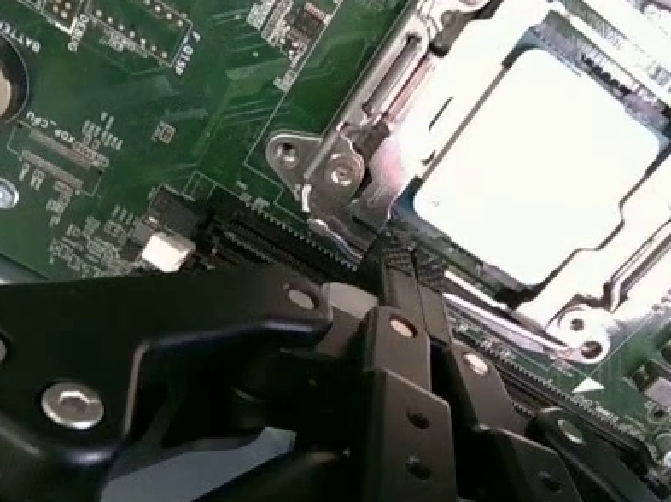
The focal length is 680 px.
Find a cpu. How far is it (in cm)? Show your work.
Pixel: (554, 163)
Opposite edges: (479, 257), (604, 93)
Size in pixels = √((604 - 479)² + (257 - 93)²) = 206 px
Physical size ≈ 4.3 cm
Distance = focal length × physical size / size in pixels = 680 × 4.3 / 206 = 14.2 cm
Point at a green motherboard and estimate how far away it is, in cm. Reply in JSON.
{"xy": [142, 24], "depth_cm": 14.1}
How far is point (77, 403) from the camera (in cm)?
7.3
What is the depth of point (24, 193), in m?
0.16
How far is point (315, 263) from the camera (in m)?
0.17
